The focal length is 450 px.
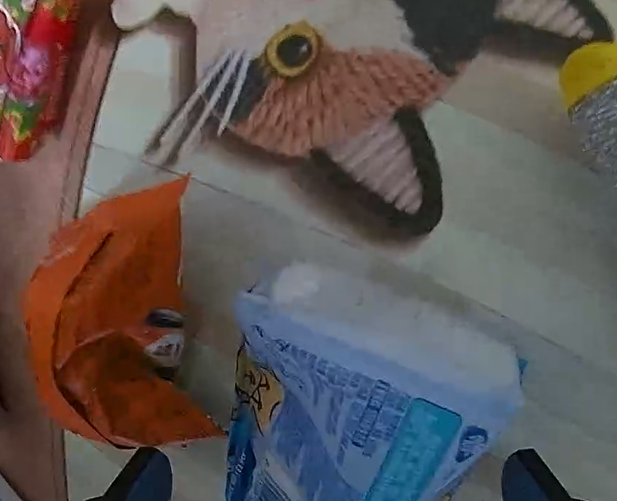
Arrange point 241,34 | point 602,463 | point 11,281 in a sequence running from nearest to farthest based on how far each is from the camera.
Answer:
point 602,463 < point 241,34 < point 11,281

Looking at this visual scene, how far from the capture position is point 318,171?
0.129 metres

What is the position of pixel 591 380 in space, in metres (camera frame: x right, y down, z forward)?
(0.081, 0.034, 0.105)

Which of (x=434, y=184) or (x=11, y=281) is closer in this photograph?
(x=434, y=184)

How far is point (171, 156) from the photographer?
0.489 ft

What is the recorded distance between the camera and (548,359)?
110 mm

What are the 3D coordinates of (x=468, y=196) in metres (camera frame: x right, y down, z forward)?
(0.042, -0.016, 0.114)

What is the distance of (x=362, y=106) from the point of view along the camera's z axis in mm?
122

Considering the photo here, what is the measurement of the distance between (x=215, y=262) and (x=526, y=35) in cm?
11.8

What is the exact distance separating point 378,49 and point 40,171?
0.157 metres

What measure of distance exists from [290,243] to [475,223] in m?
0.055

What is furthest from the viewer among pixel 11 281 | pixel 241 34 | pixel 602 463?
pixel 11 281

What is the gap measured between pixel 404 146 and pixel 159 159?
0.085m

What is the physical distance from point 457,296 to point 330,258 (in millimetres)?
38

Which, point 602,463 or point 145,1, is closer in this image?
point 602,463

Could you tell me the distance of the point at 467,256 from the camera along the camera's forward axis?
11.7 centimetres

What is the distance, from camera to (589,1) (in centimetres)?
9.2

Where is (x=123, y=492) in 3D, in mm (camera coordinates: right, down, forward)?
(-42, 51, 82)

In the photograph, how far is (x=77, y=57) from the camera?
0.526ft

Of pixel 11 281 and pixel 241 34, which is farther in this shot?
pixel 11 281

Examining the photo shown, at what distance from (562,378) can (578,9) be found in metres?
0.106

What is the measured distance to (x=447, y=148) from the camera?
0.115 metres

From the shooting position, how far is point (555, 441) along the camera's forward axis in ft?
0.362
